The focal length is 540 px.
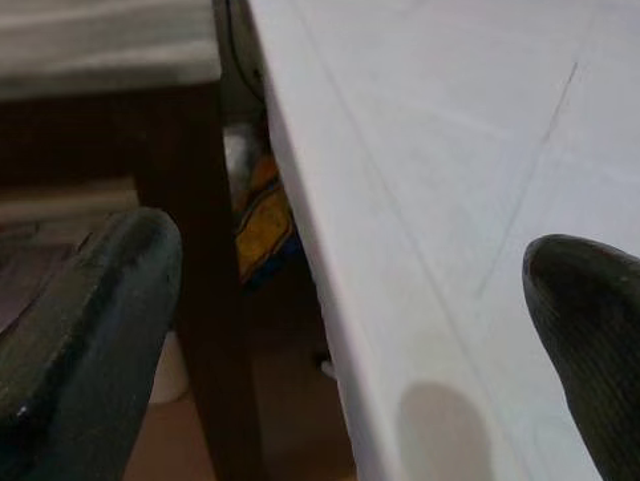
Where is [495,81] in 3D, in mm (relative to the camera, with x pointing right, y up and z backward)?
(89, 80, -271)

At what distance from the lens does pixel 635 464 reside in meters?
0.072

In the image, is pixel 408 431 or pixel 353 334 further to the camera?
pixel 353 334

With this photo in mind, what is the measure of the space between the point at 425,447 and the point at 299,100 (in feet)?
0.580

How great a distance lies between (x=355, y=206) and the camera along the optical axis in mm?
199

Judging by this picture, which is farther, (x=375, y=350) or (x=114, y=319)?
(x=375, y=350)

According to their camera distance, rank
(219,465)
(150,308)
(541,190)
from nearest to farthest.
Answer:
1. (150,308)
2. (541,190)
3. (219,465)

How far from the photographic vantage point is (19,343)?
0.210 ft

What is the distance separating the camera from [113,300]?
0.072 metres

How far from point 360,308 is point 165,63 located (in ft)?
0.667

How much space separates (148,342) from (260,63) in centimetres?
26.6

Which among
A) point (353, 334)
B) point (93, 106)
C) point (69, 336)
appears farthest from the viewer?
point (93, 106)

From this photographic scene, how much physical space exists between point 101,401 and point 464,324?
112mm

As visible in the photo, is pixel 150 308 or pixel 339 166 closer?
pixel 150 308

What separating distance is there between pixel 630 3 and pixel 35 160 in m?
0.403

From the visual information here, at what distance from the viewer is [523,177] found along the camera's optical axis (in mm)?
210

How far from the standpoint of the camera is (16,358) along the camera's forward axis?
2.46 inches

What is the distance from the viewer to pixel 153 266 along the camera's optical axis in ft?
0.287

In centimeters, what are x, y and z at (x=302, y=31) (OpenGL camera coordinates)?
(-1.1, 12.8, -32.8)

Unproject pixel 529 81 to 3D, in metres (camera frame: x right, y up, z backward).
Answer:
(0.106, 0.080, -0.272)

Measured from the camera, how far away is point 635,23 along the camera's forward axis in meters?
0.336

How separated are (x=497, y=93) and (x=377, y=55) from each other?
72 millimetres

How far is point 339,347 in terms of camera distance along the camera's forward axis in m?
0.165
